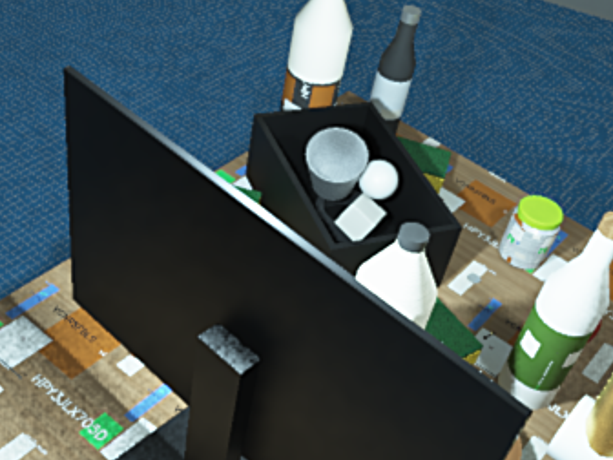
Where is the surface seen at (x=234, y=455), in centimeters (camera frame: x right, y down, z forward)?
(-7.2, 22.5, 86.2)

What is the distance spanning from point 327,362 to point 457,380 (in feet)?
0.430

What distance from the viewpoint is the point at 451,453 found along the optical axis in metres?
0.652

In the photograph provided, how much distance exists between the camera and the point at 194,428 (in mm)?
866

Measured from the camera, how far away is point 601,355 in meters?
1.238

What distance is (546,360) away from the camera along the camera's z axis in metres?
1.080

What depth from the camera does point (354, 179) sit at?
4.055 feet

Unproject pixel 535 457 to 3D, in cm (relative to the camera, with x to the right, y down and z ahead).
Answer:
(28.6, 28.5, 108.9)

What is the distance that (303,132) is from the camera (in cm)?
137.6

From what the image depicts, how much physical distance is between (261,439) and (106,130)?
1.070 feet

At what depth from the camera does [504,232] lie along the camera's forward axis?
4.602 feet

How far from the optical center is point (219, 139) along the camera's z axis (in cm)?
289.6

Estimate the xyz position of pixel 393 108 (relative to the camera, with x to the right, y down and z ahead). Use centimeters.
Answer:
(14.6, -20.5, 149.9)

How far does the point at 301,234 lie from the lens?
1.216 metres
